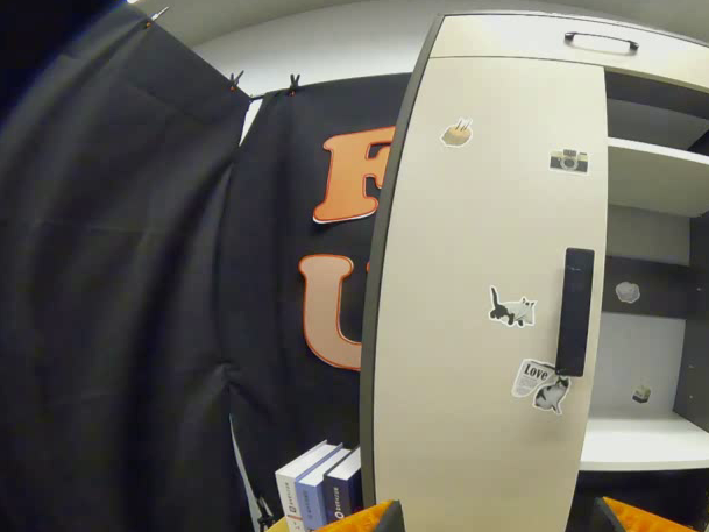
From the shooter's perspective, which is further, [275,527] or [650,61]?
[275,527]

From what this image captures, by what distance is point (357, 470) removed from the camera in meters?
0.481

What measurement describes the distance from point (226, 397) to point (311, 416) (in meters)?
0.268

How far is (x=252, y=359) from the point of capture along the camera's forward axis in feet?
3.458

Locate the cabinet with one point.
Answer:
(512, 41)

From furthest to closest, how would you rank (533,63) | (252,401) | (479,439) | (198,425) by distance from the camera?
1. (252,401)
2. (198,425)
3. (533,63)
4. (479,439)

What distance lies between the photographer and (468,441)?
0.375 meters

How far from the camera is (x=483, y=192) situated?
0.414 m

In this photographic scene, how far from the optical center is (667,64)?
0.340m

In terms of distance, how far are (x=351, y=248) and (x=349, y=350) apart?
0.298 meters

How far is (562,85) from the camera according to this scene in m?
0.402

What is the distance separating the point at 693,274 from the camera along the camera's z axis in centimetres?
49.9

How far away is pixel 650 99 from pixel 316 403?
1.112m

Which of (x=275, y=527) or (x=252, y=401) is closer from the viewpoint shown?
(x=275, y=527)

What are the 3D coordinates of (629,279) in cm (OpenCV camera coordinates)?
(52.4, 1.4, 57.8)

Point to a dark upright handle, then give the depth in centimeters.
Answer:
[574, 311], 31.9 centimeters

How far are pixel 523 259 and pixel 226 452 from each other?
103.9 centimetres

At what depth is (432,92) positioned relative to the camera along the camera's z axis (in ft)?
1.544

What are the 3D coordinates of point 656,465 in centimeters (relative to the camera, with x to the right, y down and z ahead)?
(36.3, 28.8, 29.0)
